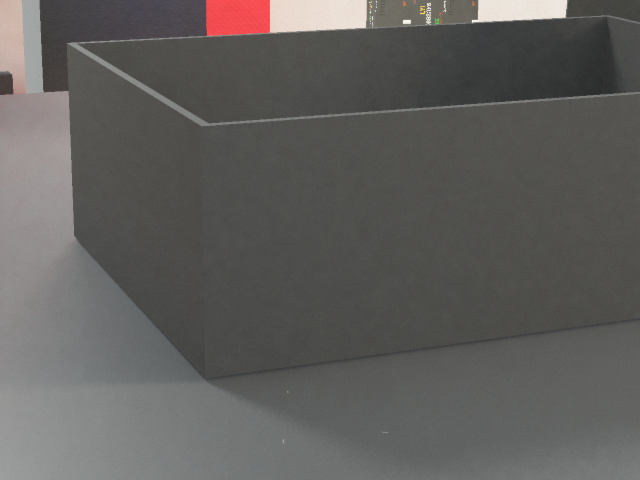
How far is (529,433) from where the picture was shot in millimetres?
649

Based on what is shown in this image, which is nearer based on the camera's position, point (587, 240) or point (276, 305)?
point (276, 305)

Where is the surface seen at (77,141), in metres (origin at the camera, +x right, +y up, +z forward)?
(-0.145, 0.059, 0.900)

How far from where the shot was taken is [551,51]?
1.02m

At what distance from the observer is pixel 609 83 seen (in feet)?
3.41

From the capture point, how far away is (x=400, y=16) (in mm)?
1150

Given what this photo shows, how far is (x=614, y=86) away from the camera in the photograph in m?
1.03

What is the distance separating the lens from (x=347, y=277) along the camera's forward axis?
0.72 metres

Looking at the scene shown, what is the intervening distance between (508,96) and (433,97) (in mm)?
57

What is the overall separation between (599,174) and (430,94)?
257mm

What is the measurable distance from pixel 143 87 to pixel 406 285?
0.548 ft

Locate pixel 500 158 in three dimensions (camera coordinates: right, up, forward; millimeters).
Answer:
(88, 40, 734)

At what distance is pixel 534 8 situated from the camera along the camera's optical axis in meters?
3.89

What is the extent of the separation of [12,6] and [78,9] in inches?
67.47

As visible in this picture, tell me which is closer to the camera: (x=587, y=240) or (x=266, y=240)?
(x=266, y=240)

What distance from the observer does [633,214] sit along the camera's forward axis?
773 mm

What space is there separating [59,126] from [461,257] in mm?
602

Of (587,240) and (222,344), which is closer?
(222,344)

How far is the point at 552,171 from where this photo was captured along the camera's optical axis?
29.41 inches

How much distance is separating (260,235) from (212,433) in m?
0.10

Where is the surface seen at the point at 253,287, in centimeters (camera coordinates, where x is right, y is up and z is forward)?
(-3.1, -2.2, 70.1)
